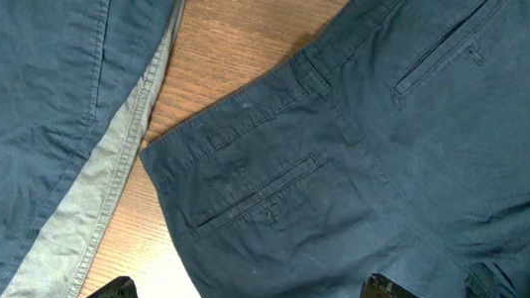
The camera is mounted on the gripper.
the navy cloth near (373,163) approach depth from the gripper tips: 24 centimeters
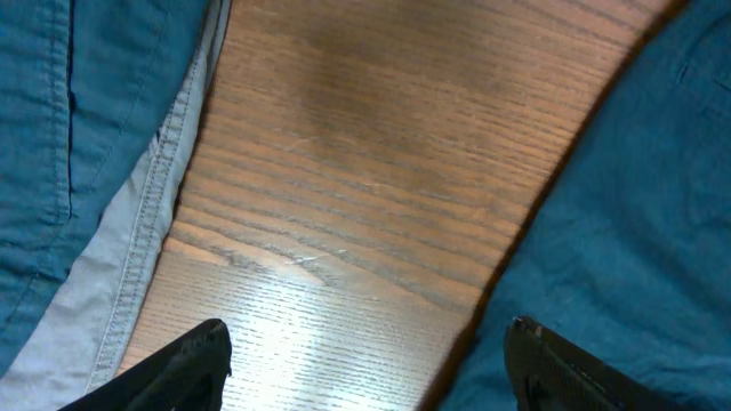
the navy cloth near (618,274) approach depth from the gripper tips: 13 centimeters
